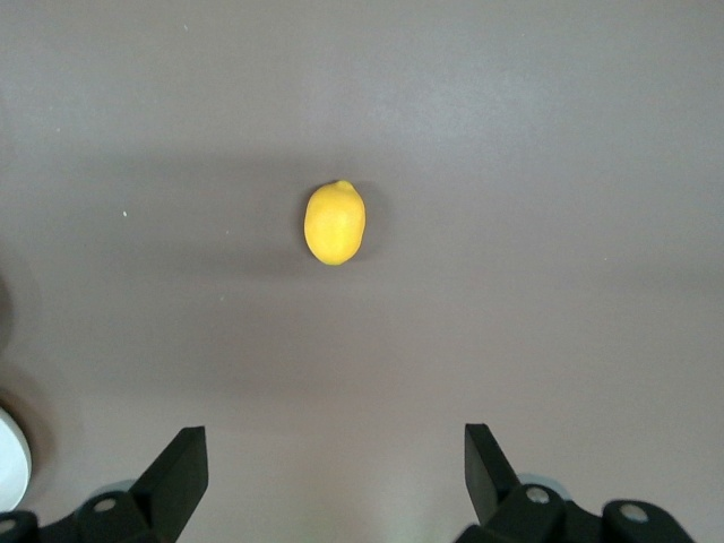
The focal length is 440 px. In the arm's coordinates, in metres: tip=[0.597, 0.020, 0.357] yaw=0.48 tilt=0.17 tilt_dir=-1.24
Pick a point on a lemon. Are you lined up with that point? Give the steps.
Lemon: at (335, 208)
Spot straight below the gripper: (358, 243)
Error right in the picture ~ -0.023 m
Error up in the picture ~ 0.040 m
Picture right, in the arm's axes = (cos(yaw), sin(yaw)) = (cos(0.48), sin(0.48)) = (0.887, 0.462)
Picture up, in the arm's axes = (-sin(yaw), cos(yaw)) = (-0.462, 0.887)
Move = error right * picture right + error up * picture up = -0.023 * (0.887, 0.462) + 0.040 * (-0.462, 0.887) = (-0.039, 0.025) m
New position = tip + move = (0.597, 0.020) + (-0.039, 0.025) = (0.558, 0.045) m
Length of the move = sqrt((-0.039)**2 + 0.025**2) = 0.046 m
Lined up (within 0.02 m)? 0.046 >= 0.02, so no
